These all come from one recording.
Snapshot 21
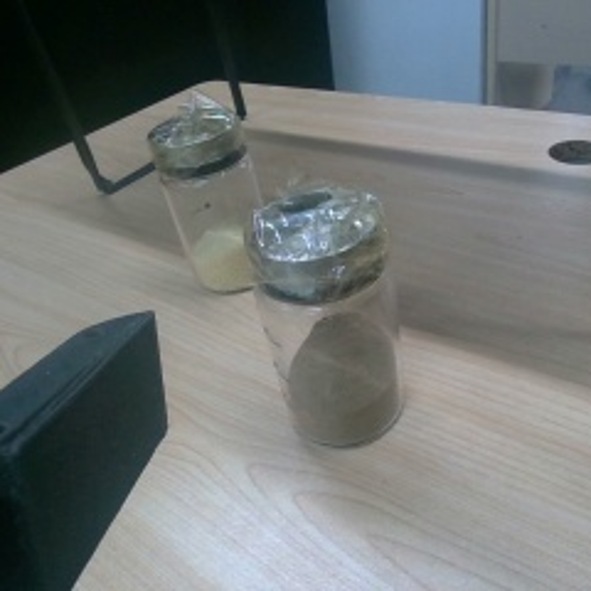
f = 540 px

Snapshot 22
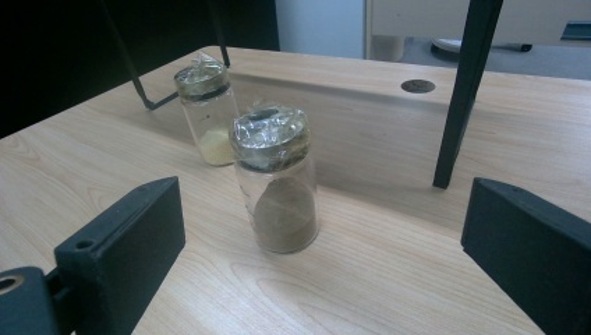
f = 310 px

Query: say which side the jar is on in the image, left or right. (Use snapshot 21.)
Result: left
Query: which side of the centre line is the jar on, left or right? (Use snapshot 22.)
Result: left
